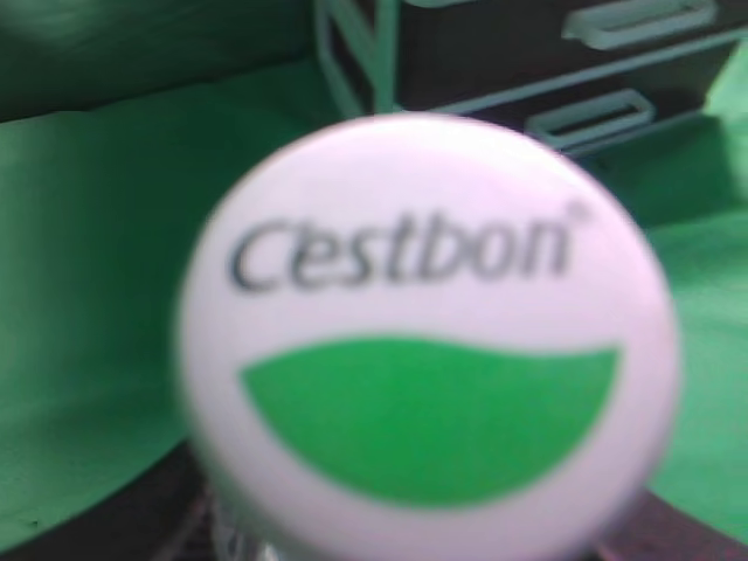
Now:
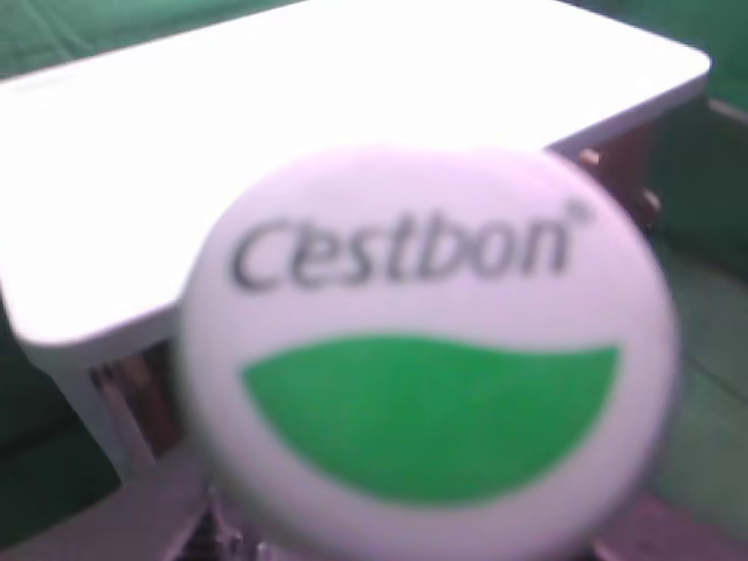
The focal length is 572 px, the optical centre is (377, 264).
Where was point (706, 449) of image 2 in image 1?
out of view
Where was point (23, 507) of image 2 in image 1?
[304, 113]
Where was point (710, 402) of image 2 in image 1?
out of view
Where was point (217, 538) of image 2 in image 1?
on the gripper
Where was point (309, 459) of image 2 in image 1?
moved
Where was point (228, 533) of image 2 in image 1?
on the gripper
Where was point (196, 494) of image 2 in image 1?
on the gripper
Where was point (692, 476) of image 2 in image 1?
out of view
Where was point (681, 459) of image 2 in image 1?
out of view
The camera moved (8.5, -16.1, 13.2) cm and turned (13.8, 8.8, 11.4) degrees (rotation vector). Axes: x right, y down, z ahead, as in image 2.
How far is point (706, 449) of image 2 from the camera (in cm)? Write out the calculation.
In image 1: out of view, so can't triangulate
Depth ≈ 39.1 cm
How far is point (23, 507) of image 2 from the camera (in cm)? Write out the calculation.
In image 1: (304, 113)
Lens distortion: small
Without the rotation = (304, 113) rotated by (-13.8, -8.8, -11.4) degrees = (201, 277)
Disparity in y = 277 − 507 = -230 px
Pixels from centre = 277 − 264 = 13 px
Depth = (focal length × move down − pixels from centre × move ahead) / disparity = (572 × (-16.1) − 13 × 13.2) / (-230) = (-9209.2 − 171.6) / (-230) = -9380.8 / (-230) = 40.8 cm
